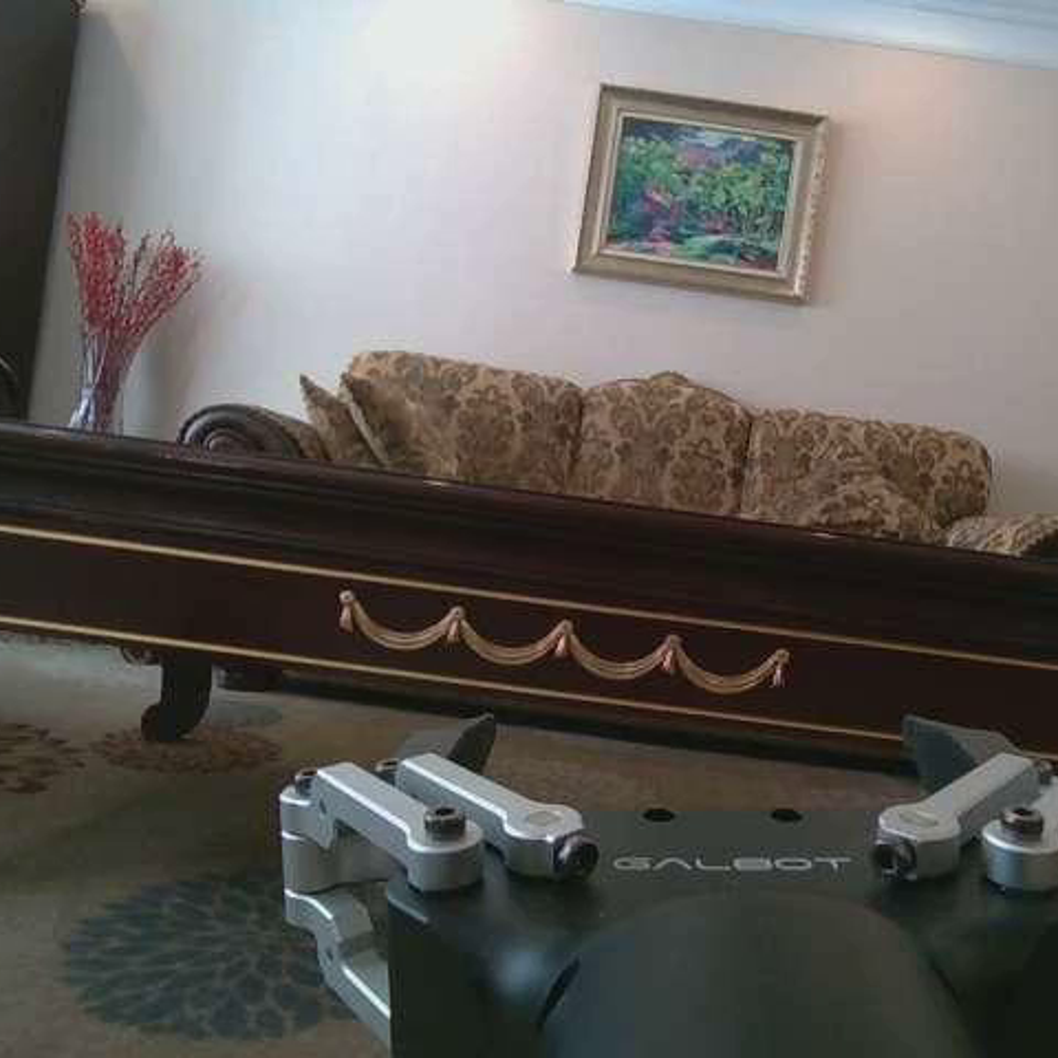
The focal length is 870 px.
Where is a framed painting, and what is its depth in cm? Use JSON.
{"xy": [702, 186], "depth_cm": 294.2}
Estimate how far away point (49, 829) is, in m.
1.111
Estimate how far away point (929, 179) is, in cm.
295.7
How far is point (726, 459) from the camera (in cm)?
265.5
